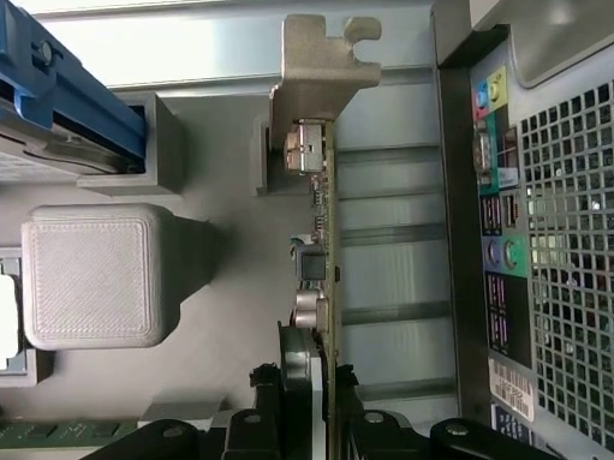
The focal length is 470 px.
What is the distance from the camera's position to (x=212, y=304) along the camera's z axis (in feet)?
0.757

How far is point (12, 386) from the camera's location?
0.692ft

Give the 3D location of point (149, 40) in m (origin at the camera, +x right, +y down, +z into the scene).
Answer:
(-0.079, -0.095, 0.234)

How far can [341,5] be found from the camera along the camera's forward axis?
0.239 m

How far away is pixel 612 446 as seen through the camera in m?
0.148

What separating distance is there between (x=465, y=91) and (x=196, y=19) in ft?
0.446

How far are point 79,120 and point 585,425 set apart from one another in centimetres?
18.8

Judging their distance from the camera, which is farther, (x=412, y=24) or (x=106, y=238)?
(x=412, y=24)

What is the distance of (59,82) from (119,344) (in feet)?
0.226

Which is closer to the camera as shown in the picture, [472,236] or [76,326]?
[76,326]

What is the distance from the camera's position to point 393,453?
9.0cm

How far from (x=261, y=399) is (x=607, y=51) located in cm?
13.8

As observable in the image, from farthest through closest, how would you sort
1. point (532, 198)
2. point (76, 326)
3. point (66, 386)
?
point (66, 386) > point (532, 198) > point (76, 326)

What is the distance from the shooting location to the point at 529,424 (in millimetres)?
194

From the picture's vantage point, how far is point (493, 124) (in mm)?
208

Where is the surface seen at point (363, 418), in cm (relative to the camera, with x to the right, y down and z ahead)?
(1.3, 4.4, 10.9)

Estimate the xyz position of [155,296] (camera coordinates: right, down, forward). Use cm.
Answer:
(-3.0, 1.3, 9.1)

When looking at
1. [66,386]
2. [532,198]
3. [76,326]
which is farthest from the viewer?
[66,386]

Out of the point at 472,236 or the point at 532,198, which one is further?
the point at 472,236

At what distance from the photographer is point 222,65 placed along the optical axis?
236mm

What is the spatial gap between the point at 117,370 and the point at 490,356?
18.0 cm

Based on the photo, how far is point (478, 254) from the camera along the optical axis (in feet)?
0.739

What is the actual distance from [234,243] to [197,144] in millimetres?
52
